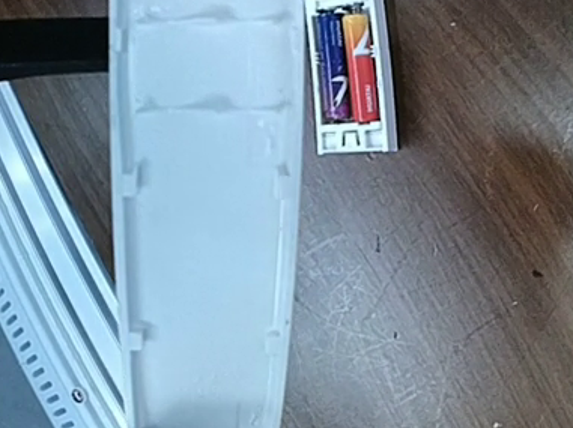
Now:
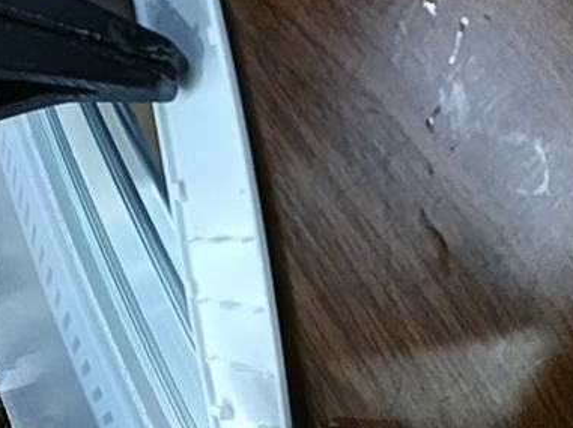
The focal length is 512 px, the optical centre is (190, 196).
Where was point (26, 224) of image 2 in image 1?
out of view
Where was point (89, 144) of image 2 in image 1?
[44, 220]
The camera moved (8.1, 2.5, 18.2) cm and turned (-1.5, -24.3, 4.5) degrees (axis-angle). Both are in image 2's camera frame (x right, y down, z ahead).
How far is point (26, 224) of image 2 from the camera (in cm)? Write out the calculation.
Same point in image 1: out of view, so can't triangulate
Depth: about 23.7 cm
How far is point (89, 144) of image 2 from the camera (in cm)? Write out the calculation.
Same point in image 1: (44, 220)
Lens distortion: small
Corrected for the turn = (44, 220) rotated by (1.5, 24.3, -4.5) degrees = (267, 208)
Parallax in x = 267 - 89 = 178 px
Pixels from centre = 267 - 190 = 77 px
Depth = (focal length * move right - pixels from centre * move ahead) / parallax = (512 * 8.1 - 77 * 18.2) / 178 = (4147.2 - 1401.4) / 178 = 2745.8 / 178 = 15.4 cm
